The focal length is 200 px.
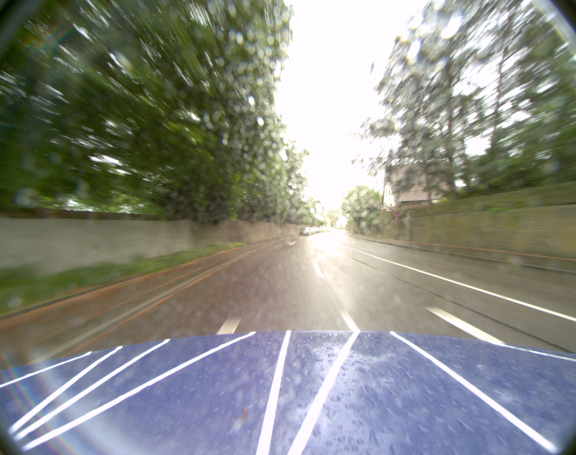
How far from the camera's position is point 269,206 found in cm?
2784

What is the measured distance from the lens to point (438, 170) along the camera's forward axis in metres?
18.4

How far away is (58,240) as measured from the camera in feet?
21.0

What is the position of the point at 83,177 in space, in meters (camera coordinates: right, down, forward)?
(-7.12, -1.82, 7.01)

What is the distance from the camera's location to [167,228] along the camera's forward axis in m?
10.6

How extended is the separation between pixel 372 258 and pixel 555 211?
22.2ft

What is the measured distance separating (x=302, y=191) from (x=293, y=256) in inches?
1114

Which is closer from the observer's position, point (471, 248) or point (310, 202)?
point (471, 248)

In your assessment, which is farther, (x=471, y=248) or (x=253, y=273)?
(x=471, y=248)

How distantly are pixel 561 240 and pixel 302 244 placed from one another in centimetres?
1444

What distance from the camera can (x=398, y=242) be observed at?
55.9ft

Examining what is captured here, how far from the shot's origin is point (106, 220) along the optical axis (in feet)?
25.5

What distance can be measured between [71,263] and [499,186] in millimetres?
19806

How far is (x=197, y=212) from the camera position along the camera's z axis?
12.9 m

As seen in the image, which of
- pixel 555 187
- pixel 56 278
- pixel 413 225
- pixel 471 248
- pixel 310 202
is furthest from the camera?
pixel 310 202

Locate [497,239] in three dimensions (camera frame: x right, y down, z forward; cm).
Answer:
(1012, 48, 982)

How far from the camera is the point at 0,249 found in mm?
5309

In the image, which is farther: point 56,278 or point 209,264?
point 209,264

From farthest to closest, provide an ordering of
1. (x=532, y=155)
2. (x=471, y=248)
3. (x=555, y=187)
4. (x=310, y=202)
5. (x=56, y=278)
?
(x=310, y=202), (x=471, y=248), (x=532, y=155), (x=555, y=187), (x=56, y=278)

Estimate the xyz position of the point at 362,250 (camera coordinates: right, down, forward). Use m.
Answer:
(4.81, 1.36, 13.35)

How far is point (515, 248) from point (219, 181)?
614 inches

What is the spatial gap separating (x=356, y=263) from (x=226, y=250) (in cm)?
887

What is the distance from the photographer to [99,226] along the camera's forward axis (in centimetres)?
747
